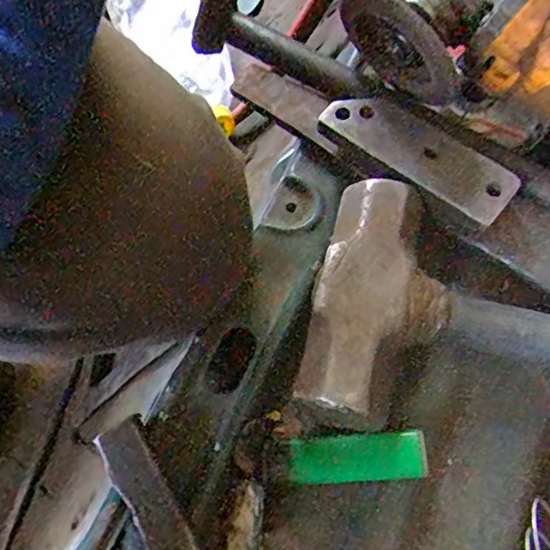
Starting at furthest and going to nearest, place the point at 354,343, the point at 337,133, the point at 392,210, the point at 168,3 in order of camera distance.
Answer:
the point at 168,3 > the point at 337,133 > the point at 392,210 > the point at 354,343

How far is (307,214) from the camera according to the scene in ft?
1.115

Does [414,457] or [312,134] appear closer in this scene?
[414,457]

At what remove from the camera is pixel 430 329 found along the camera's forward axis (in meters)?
0.284

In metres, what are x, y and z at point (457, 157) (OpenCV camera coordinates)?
(0.099, -0.064, 0.310)

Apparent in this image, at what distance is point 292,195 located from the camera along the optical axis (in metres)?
0.350

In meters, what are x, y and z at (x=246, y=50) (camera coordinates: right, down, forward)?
(-0.020, -0.152, 0.388)

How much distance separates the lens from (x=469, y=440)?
286 millimetres

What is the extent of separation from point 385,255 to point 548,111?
0.131 m

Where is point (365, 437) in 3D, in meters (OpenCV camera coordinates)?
(0.045, 0.080, 0.281)

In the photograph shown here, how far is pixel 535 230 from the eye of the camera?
0.324 metres

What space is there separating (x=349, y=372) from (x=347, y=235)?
7.4cm

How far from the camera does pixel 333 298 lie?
0.280 metres

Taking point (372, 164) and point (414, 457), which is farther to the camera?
point (372, 164)

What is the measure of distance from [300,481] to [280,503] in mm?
14

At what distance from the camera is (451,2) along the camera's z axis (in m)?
0.327

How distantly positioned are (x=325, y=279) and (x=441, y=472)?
0.111m

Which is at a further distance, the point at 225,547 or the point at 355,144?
the point at 355,144

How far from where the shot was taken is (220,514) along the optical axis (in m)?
0.281

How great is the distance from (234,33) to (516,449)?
0.315 m

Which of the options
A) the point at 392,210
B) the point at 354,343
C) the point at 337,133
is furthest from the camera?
the point at 337,133

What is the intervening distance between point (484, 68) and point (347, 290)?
6.04 inches

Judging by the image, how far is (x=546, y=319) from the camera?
0.938 feet
